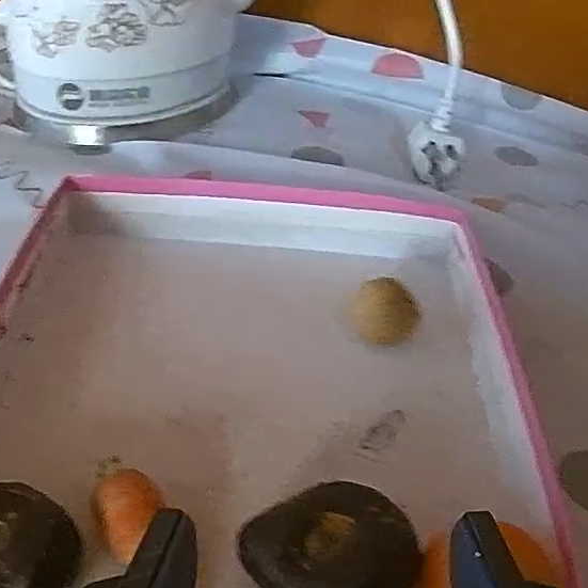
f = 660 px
- If a printed copy of the photo were rotated by 180 degrees once, where would the small tan fruit located at 385,311 be, right or left?
- Left.
- Cutting a taut straight cable from the camera to each object, which object, the small tan fruit located at 385,311 or the carrot, gets the shorter cable?
- The carrot.
- To list the small tan fruit located at 385,311 after the carrot when naming things across the image from one edge to the other, which edge, right or left, do you begin at?
- Left.
- If you cut the photo in half but wanted to keep the carrot, which half would you throw away, right or left?
- Right.
